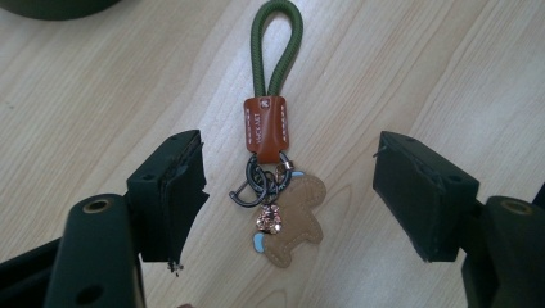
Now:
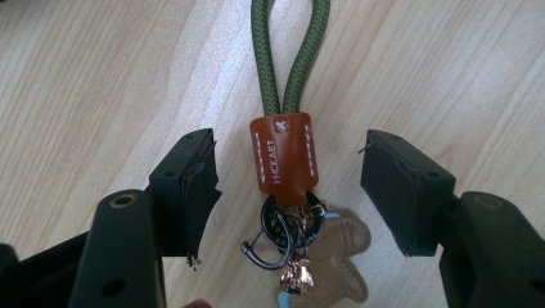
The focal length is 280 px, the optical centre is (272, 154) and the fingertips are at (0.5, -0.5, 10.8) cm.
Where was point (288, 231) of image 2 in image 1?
[265, 182]
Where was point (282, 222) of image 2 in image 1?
[261, 176]
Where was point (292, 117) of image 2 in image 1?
[273, 98]
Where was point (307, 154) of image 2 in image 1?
[282, 126]
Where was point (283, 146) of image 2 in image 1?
[265, 118]
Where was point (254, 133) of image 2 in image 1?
[246, 109]
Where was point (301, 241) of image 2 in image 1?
[273, 189]
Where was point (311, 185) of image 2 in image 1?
[283, 147]
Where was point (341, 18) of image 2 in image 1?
[311, 41]
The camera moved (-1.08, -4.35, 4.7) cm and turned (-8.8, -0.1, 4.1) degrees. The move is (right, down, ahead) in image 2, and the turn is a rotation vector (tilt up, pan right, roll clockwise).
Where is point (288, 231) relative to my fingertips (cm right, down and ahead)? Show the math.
Match in image 1: (265, 182)
Lens distortion: small
Without the rotation = (265, 182) rotated by (8.8, 0.1, -4.1) degrees = (266, 139)
Shift in y = 139 - 231 = -92 px
Pixels from centre = 139 - 154 = -15 px
Depth = (focal length * move down - pixels from centre * move ahead) / shift = (280 * (-4.35) - (-15) * 4.7) / (-92) = (-1218 - (-70.5)) / (-92) = -1147.5 / (-92) = 12.5 cm
Right of the camera = (x - centre x) * depth / focal length = (288 - 272) * 12.5 / 280 = 0.7 cm
Down from the camera = (y - centre y) * depth / focal length = (231 - 154) * 12.5 / 280 = 3.4 cm
Offset = (right, down, depth) - fingertips = (0.7, 3.4, 12.5) - (0.5, -0.5, 10.8) = (0.2, 3.9, 1.7) cm
Between the fingers? no
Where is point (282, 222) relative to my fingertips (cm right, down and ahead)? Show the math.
Match in image 1: (261, 176)
Lens distortion: small
Without the rotation = (261, 176) rotated by (8.8, 0.1, -4.1) degrees = (262, 134)
Shift in y = 134 - 222 = -88 px
Pixels from centre = 134 - 154 = -20 px
Depth = (focal length * move down - pixels from centre * move ahead) / shift = (280 * (-4.35) - (-20) * 4.7) / (-88) = (-1218 - (-94)) / (-88) = -1124 / (-88) = 12.8 cm
Right of the camera = (x - centre x) * depth / focal length = (282 - 272) * 12.8 / 280 = 0.5 cm
Down from the camera = (y - centre y) * depth / focal length = (222 - 154) * 12.8 / 280 = 3.1 cm
Offset = (right, down, depth) - fingertips = (0.5, 3.1, 12.8) - (0.5, -0.5, 10.8) = (0.0, 3.6, 2.0) cm
Between the fingers? no
